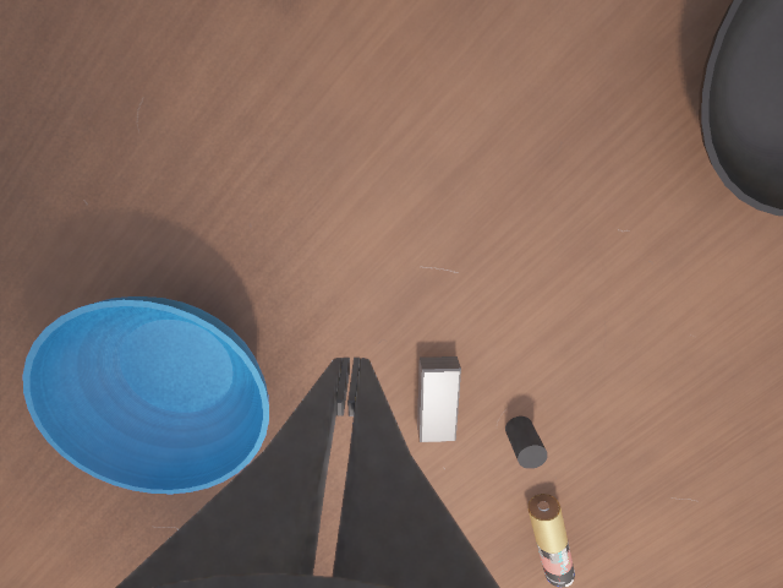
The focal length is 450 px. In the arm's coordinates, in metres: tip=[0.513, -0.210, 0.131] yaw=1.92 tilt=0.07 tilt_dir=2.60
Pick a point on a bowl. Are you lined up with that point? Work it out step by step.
Bowl: at (147, 395)
Spot straight below the gripper: (358, 245)
Gap right in the picture ≈ -0.121 m
Gap up in the picture ≈ -0.087 m
Picture right, in the arm's axes = (cos(yaw), sin(yaw)) = (cos(1.92), sin(1.92)) = (-0.342, 0.940)
Picture up, in the arm's axes = (-sin(yaw), cos(yaw)) = (-0.940, -0.342)
Move = gap right × picture right + gap up × picture up = -0.121 × (-0.342, 0.940) + (-0.087) × (-0.940, -0.342) = (0.123, -0.084) m
Target = tip + move = (0.513, -0.210) + (0.123, -0.084) = (0.636, -0.294) m
Length of the move = √(0.123² + (-0.084)²) = 0.149 m
Lined up (within 0.02 m)? 0.149 ≥ 0.02, so no
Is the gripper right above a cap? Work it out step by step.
Cap: at (525, 442)
Spot straight below the gripper: (358, 245)
Gap right in the picture ≈ 0.095 m
Gap up in the picture ≈ -0.111 m
Picture right, in the arm's axes = (cos(yaw), sin(yaw)) = (cos(1.92), sin(1.92)) = (-0.342, 0.940)
Picture up, in the arm's axes = (-sin(yaw), cos(yaw)) = (-0.940, -0.342)
Move = gap right × picture right + gap up × picture up = 0.095 × (-0.342, 0.940) + (-0.111) × (-0.940, -0.342) = (0.072, 0.127) m
Target = tip + move = (0.513, -0.210) + (0.072, 0.127) = (0.585, -0.083) m
Length of the move = √(0.072² + 0.127²) = 0.146 m
Lined up (within 0.02 m)? 0.146 ≥ 0.02, so no
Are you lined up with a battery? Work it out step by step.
Battery: at (552, 539)
Spot straight below the gripper: (358, 245)
Gap right in the picture ≈ 0.125 m
Gap up in the picture ≈ -0.195 m
Picture right, in the arm's axes = (cos(yaw), sin(yaw)) = (cos(1.92), sin(1.92)) = (-0.342, 0.940)
Picture up, in the arm's axes = (-sin(yaw), cos(yaw)) = (-0.940, -0.342)
Move = gap right × picture right + gap up × picture up = 0.125 × (-0.342, 0.940) + (-0.195) × (-0.940, -0.342) = (0.141, 0.184) m
Target = tip + move = (0.513, -0.210) + (0.141, 0.184) = (0.654, -0.026) m
Length of the move = √(0.141² + 0.184²) = 0.232 m
Lined up (within 0.02 m)? 0.232 ≥ 0.02, so no
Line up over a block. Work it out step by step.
Block: at (438, 398)
Spot straight below the gripper: (358, 245)
Gap right in the picture ≈ 0.044 m
Gap up in the picture ≈ -0.085 m
Picture right, in the arm's axes = (cos(yaw), sin(yaw)) = (cos(1.92), sin(1.92)) = (-0.342, 0.940)
Picture up, in the arm's axes = (-sin(yaw), cos(yaw)) = (-0.940, -0.342)
Move = gap right × picture right + gap up × picture up = 0.044 × (-0.342, 0.940) + (-0.085) × (-0.940, -0.342) = (0.065, 0.070) m
Target = tip + move = (0.513, -0.210) + (0.065, 0.070) = (0.578, -0.140) m
Length of the move = √(0.065² + 0.070²) = 0.096 m
Lined up before moving (within 0.02 m)? 0.096 ≥ 0.02, so no
